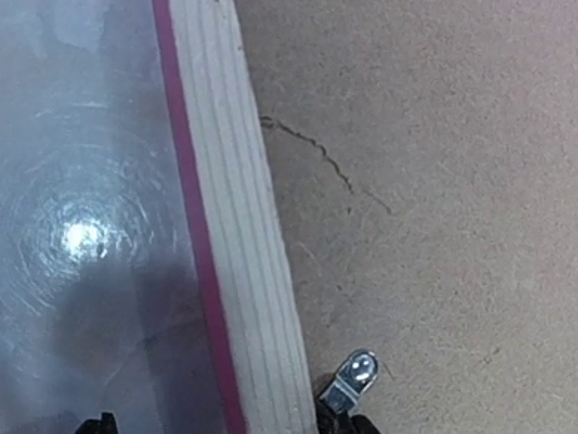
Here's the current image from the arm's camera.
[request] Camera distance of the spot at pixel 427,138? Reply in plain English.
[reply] Approximately 12.6cm.
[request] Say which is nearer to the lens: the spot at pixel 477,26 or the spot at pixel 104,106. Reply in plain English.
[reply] I'd say the spot at pixel 104,106.
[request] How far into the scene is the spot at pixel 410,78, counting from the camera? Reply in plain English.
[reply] Looks like 12.7cm.
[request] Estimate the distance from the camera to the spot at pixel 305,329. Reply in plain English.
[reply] 10.9cm.
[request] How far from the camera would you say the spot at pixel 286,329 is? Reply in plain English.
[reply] Somewhere near 10.0cm.
